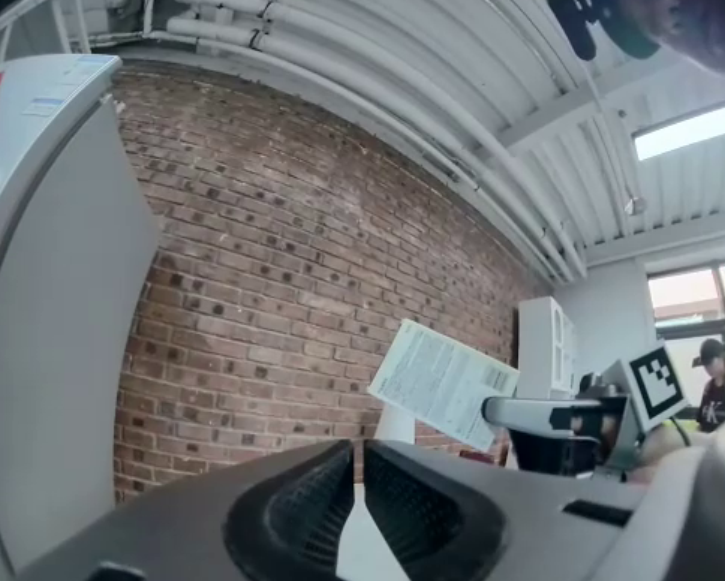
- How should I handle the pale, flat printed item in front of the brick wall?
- Grip it gently by an edge so it doesn't bend or crease.
- Less than 10cm between the lens and the spot near <438, 382>?
- no
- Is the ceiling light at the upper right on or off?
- It looks lit
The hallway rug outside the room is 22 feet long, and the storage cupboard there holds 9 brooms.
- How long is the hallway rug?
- The hallway rug is 22 feet long.
- How far into the scene is pixel <417, 268>, counting from the camera?
- That's 116.2cm.
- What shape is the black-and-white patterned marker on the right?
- Square
- Give me the depth of pixel <165, 370>.
- It's roughly 52.9cm from the lens.
